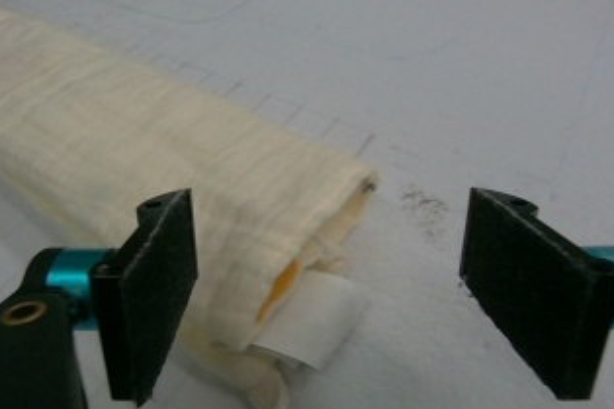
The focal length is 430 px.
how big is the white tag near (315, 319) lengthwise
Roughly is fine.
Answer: 34 mm.
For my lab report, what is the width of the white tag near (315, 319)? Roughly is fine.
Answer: 21 mm.
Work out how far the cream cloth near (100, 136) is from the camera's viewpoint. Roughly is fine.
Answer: 180 mm.
